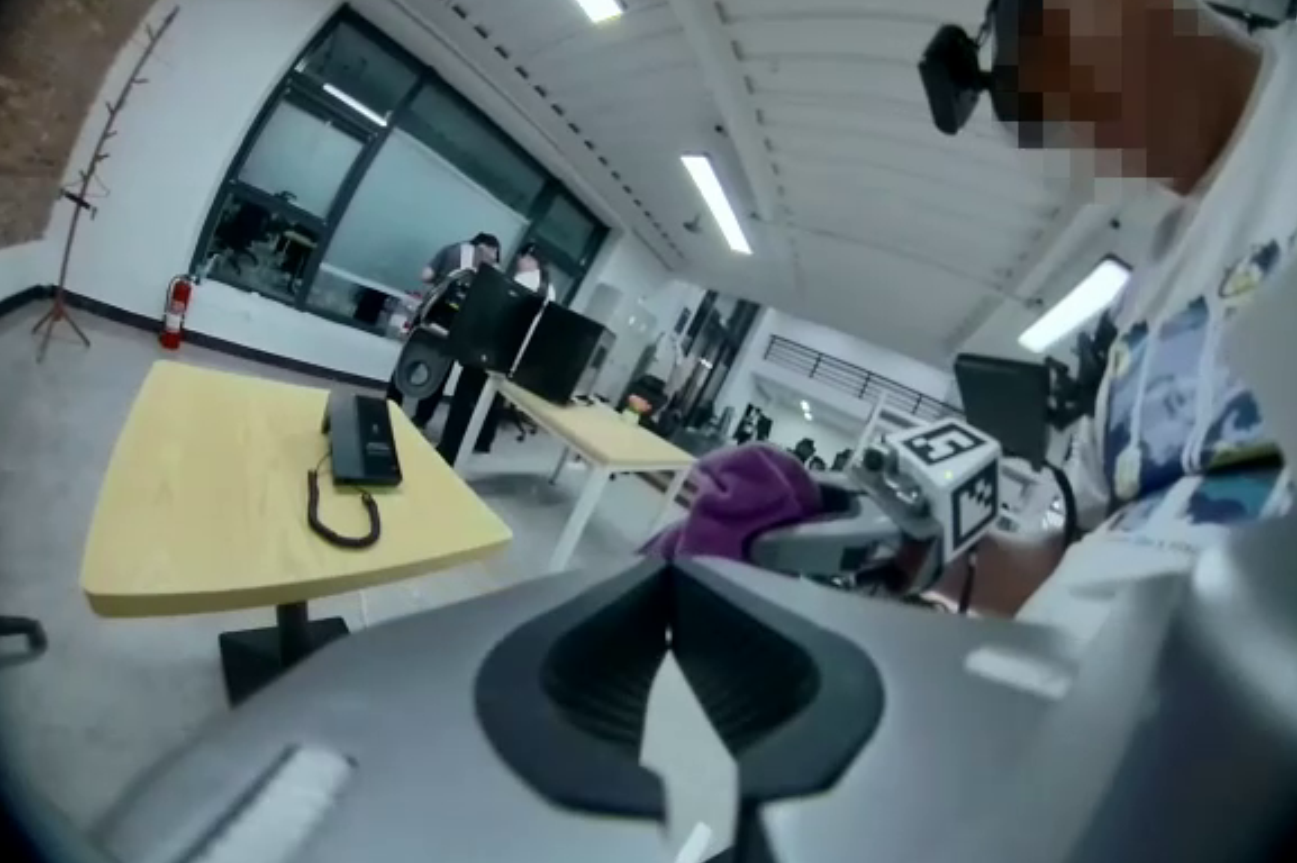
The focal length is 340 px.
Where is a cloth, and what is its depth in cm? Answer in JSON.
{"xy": [751, 493], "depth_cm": 19.3}
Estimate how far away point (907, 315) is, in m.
2.766
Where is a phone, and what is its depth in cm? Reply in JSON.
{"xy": [358, 441], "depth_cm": 43.8}
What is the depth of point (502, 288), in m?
1.392
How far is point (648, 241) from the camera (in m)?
3.956
